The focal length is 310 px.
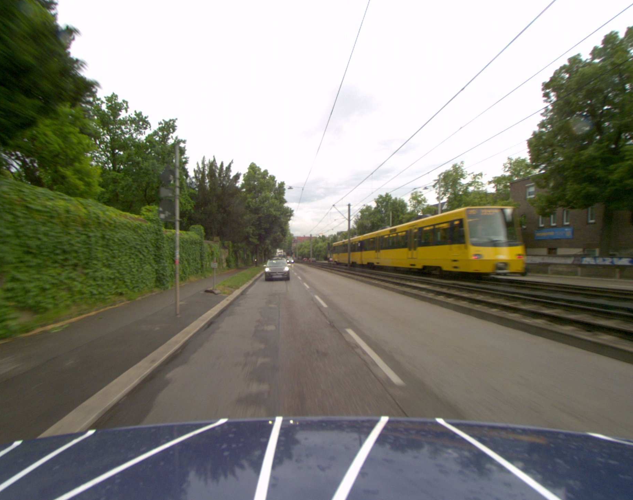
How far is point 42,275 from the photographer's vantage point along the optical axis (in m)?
6.14

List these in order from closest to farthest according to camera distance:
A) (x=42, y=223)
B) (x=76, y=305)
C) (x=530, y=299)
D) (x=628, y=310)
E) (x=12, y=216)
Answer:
(x=12, y=216) → (x=42, y=223) → (x=76, y=305) → (x=628, y=310) → (x=530, y=299)

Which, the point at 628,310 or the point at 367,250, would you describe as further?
the point at 367,250

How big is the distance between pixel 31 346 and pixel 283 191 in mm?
39176

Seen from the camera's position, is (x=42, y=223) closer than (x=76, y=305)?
Yes

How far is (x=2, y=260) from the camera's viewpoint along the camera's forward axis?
4766mm

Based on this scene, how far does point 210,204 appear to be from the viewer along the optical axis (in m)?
29.6

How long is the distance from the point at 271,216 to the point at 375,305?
2961 centimetres

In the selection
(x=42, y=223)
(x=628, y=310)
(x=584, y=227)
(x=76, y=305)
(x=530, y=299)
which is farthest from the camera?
(x=584, y=227)

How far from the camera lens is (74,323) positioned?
6.63 m

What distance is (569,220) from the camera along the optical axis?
106ft

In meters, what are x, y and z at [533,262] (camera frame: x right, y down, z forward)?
(8.48, 0.54, 13.64)

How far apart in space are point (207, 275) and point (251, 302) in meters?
10.9

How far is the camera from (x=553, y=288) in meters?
13.2

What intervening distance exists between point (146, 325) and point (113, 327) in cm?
70

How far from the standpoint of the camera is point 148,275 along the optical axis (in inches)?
457

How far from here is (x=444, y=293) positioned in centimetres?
1321

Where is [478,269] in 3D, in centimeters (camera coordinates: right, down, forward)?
(677, 87, 1430)

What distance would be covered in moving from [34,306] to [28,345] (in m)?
1.15

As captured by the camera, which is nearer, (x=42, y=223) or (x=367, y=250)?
(x=42, y=223)

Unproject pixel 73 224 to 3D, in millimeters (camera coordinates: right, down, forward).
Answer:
(-6051, -646, 7080)

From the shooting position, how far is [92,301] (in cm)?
782

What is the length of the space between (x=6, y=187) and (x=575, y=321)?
12472 mm
